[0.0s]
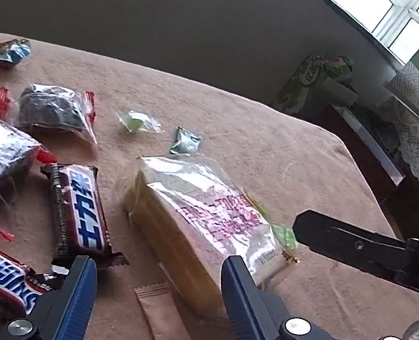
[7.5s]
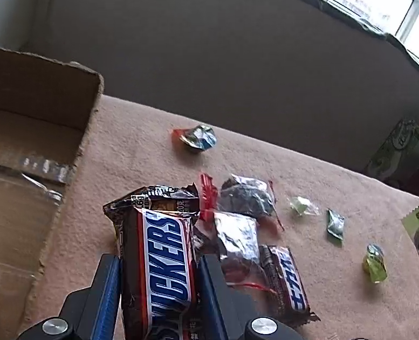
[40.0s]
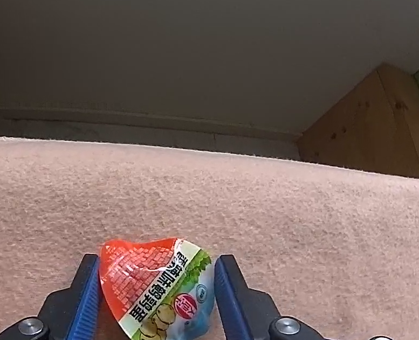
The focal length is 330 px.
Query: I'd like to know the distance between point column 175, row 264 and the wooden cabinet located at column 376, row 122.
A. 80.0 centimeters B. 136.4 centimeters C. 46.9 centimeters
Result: A. 80.0 centimeters
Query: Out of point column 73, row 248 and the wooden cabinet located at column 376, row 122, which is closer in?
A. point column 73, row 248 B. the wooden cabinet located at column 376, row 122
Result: A. point column 73, row 248
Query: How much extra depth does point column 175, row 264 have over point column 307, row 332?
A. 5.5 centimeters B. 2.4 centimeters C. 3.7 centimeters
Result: C. 3.7 centimeters
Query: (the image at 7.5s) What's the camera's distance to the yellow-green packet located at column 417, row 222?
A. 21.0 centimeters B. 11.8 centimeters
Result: A. 21.0 centimeters
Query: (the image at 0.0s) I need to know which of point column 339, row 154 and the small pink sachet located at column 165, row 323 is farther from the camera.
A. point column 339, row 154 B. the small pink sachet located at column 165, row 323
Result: A. point column 339, row 154
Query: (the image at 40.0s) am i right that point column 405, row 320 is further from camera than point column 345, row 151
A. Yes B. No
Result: B. No
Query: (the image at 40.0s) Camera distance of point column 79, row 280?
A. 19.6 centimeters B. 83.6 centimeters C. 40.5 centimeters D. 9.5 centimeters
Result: D. 9.5 centimeters
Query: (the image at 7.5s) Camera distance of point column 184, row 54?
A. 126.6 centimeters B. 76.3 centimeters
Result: B. 76.3 centimeters
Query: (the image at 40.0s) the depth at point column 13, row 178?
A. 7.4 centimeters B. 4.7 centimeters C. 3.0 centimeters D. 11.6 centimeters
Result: D. 11.6 centimeters
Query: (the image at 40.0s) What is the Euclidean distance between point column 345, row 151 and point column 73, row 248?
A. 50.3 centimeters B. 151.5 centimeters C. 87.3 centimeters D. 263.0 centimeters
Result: C. 87.3 centimeters
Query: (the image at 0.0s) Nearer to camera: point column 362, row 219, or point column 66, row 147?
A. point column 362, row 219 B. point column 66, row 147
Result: B. point column 66, row 147
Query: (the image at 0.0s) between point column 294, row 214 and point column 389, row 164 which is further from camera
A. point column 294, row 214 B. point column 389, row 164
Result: B. point column 389, row 164
